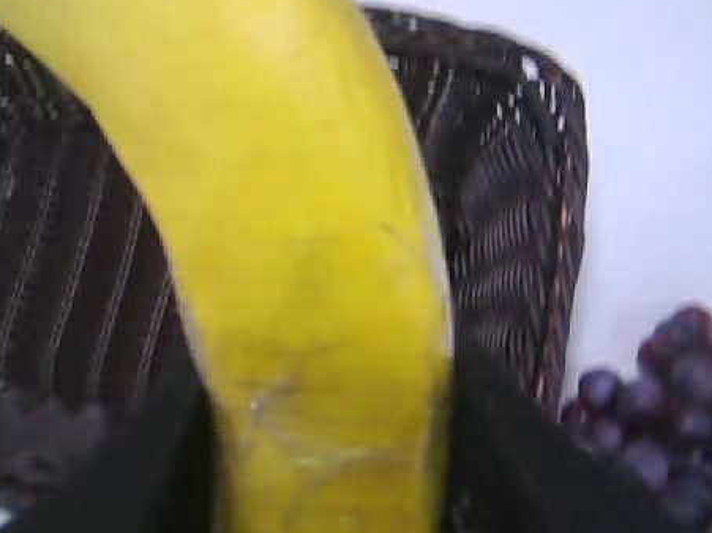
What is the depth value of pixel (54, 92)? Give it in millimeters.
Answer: 387 mm
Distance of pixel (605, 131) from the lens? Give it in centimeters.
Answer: 37.9 cm
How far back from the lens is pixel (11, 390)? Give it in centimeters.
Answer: 36.9 cm
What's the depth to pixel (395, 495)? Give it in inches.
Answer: 3.8 in
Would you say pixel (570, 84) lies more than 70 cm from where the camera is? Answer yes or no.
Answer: No
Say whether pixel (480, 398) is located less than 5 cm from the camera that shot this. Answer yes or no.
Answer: No
